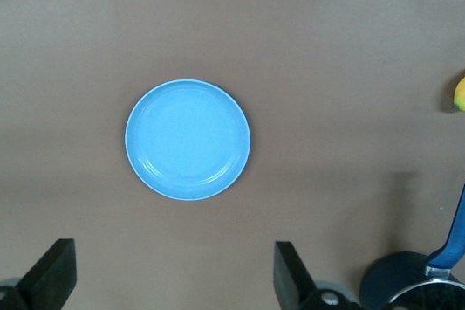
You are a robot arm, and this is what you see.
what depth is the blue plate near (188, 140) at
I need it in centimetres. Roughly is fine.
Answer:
56 centimetres
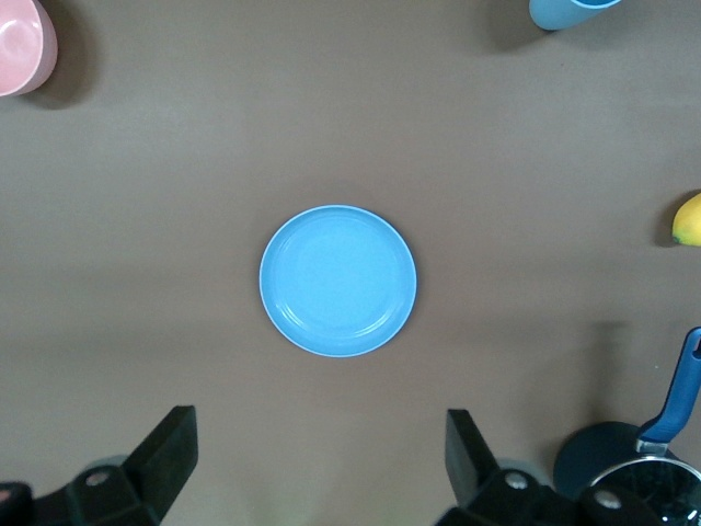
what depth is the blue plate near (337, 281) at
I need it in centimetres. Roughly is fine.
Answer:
55 centimetres
